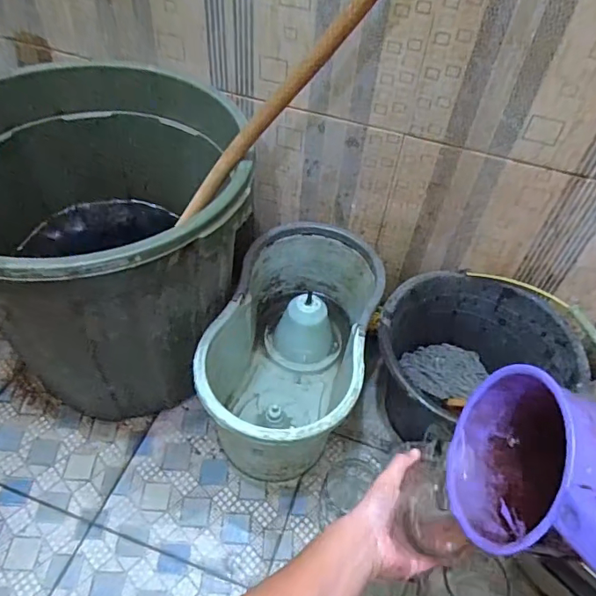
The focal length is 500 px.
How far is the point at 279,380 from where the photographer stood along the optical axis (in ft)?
2.725

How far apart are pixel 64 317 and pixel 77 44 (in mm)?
427

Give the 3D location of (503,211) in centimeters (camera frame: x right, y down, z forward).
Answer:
(28.8, -12.1, 69.6)

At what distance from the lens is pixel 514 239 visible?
721 millimetres

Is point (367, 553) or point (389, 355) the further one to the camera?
point (389, 355)

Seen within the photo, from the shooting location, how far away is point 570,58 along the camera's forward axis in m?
0.534

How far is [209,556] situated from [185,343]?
0.289m

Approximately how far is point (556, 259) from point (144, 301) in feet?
1.892

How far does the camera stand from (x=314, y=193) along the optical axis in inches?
30.68

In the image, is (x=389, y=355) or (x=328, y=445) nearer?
(x=389, y=355)

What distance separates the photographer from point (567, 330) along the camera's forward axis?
0.718 meters

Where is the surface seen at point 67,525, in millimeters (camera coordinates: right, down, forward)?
(-315, 310, 679)

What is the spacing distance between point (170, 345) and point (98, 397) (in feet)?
0.499

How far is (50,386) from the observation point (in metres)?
0.758

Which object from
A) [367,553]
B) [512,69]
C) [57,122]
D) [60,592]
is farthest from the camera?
[57,122]

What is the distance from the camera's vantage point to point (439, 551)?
43.4 centimetres

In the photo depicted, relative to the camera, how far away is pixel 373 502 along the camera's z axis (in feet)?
1.443

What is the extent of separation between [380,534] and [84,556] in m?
0.444

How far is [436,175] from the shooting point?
0.686m

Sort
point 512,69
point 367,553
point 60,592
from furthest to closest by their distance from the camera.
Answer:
point 60,592 → point 512,69 → point 367,553

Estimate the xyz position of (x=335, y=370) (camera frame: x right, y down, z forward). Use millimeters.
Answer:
(63, 123, 842)

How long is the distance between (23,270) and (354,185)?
46.9 cm
